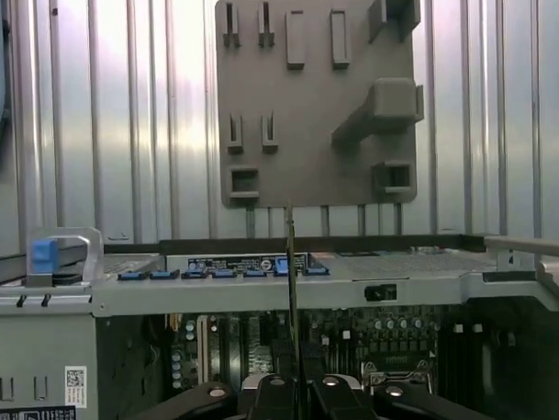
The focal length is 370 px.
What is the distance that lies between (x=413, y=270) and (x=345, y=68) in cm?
23.1

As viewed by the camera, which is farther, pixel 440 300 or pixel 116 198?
pixel 116 198

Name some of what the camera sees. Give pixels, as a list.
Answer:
- ram (290,286)

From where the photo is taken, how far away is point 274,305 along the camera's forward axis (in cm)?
21.6

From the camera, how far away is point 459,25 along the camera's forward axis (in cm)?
40.1

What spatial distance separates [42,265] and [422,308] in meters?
0.34

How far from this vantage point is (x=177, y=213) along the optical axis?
0.38 metres

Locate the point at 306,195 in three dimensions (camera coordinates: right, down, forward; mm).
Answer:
(28, -15, 383)

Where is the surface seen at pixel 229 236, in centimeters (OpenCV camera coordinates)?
(-5.2, 2.8, 38.3)

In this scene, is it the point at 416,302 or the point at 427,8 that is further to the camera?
the point at 427,8

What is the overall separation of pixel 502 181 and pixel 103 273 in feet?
1.33

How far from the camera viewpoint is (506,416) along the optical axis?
0.34m

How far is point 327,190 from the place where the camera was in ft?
1.26

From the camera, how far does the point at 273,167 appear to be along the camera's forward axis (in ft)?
1.25

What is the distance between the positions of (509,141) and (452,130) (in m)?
0.07

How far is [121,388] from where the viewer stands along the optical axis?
25.3cm

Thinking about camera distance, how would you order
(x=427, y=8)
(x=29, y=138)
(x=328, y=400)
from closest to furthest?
(x=328, y=400) → (x=29, y=138) → (x=427, y=8)

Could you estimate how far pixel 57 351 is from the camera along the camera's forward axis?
0.696 feet
